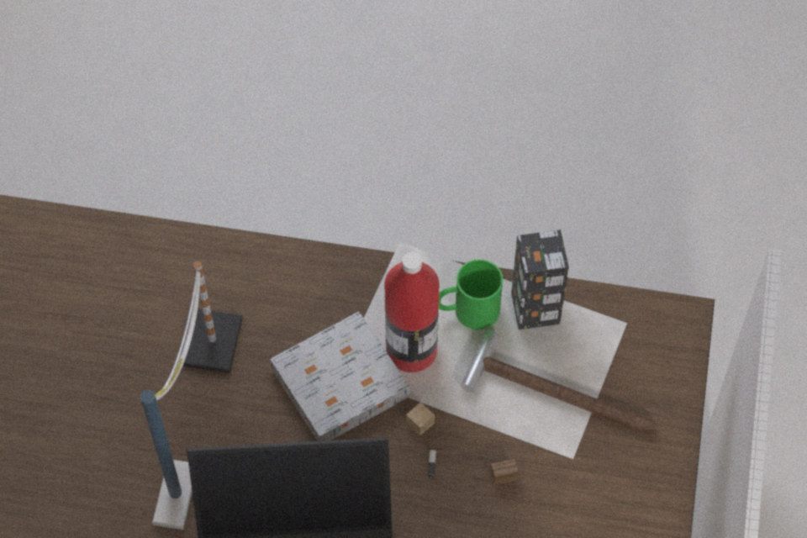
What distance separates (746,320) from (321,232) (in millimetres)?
1083

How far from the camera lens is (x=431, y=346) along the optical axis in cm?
310.6

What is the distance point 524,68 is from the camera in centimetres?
419.8

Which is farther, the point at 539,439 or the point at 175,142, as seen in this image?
the point at 175,142

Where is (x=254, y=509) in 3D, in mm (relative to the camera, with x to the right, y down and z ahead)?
(-237, 382, 2969)

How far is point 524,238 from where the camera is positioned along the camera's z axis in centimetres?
304.9

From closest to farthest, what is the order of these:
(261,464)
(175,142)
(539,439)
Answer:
(261,464) → (539,439) → (175,142)

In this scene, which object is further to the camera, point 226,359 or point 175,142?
point 175,142

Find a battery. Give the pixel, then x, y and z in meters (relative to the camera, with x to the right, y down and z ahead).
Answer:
(432, 463), at (0.048, 0.319, 3.068)

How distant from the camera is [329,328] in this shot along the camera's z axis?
315.5cm

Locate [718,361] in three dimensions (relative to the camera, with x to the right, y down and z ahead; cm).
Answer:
(64.6, 19.1, 384.5)

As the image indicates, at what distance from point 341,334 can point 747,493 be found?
73.0cm

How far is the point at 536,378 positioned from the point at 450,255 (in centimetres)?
87.6

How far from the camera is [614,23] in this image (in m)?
4.257

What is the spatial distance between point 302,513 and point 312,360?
278 millimetres

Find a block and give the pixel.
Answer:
(503, 472)

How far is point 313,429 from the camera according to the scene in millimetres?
3081

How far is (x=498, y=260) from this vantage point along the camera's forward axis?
12.995ft

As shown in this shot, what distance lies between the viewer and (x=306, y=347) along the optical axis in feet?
10.294
